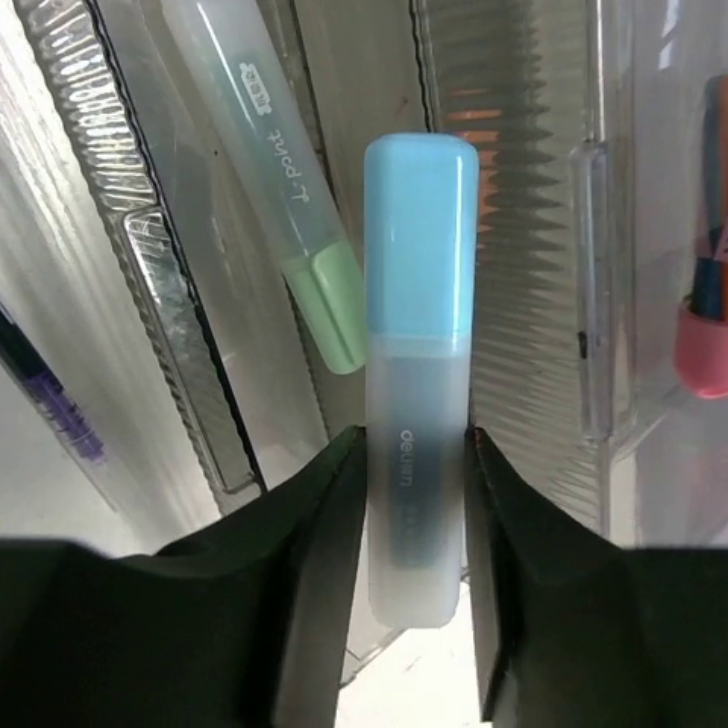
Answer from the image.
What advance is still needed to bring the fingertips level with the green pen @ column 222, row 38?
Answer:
The green pen @ column 222, row 38: 3.0 inches.
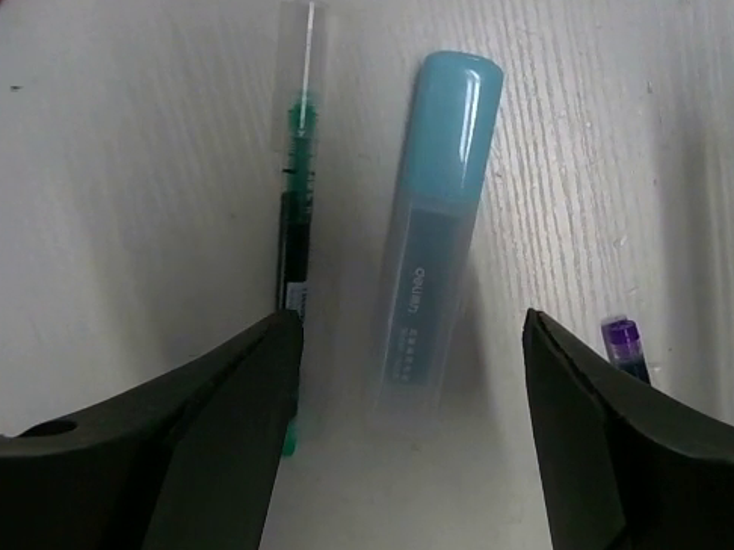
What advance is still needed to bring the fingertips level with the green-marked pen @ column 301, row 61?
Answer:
The green-marked pen @ column 301, row 61: 3.1 inches.
